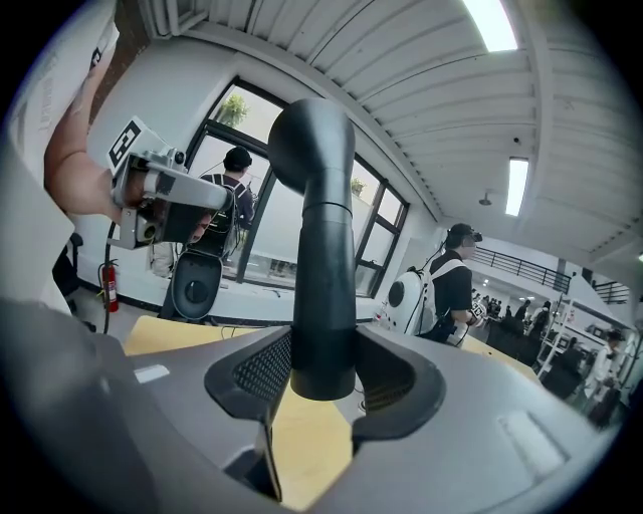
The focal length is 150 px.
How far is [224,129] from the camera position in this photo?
111.2 cm

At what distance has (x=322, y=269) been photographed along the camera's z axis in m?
0.107

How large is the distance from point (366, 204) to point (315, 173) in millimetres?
2452

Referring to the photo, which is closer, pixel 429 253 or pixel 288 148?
pixel 288 148

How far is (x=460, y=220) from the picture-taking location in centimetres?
288.6

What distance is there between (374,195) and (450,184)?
138.5 cm

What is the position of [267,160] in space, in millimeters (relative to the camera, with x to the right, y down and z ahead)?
(-632, -1041, 1478)

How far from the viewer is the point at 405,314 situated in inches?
31.54

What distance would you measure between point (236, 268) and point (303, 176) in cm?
183.2

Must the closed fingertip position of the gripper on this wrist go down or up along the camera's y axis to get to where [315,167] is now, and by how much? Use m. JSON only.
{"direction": "up", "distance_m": 0.134}

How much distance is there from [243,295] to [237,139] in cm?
165.9

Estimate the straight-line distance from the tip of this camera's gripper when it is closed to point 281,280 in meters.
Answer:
1.997

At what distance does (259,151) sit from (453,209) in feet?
12.500

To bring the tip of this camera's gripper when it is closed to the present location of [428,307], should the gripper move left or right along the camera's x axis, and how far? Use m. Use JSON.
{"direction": "right", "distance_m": 0.625}

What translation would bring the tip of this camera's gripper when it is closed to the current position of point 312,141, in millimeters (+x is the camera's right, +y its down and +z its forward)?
(-4, -165, 25)

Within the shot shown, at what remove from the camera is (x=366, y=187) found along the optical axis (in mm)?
2320

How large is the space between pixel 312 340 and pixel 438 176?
3019 millimetres

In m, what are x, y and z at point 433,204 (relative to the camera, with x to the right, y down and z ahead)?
(2.398, -1.076, 2.824)

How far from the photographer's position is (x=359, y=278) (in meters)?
2.819

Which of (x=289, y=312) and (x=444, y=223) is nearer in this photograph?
(x=289, y=312)

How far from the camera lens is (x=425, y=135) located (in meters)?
1.386

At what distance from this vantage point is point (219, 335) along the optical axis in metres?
0.446

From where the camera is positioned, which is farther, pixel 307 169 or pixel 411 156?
pixel 411 156

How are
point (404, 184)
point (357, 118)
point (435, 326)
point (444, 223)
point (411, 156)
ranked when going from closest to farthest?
point (435, 326) → point (357, 118) → point (411, 156) → point (404, 184) → point (444, 223)

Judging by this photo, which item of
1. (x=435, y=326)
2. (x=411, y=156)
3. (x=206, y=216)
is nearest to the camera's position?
(x=206, y=216)

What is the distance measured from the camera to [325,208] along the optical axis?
11.6cm

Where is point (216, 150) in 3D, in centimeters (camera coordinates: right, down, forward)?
(-110.7, -106.1, 117.9)
